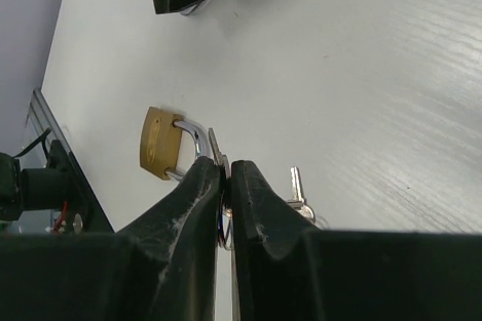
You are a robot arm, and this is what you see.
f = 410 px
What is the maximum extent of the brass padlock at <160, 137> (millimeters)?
65
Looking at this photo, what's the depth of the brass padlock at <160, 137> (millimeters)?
397
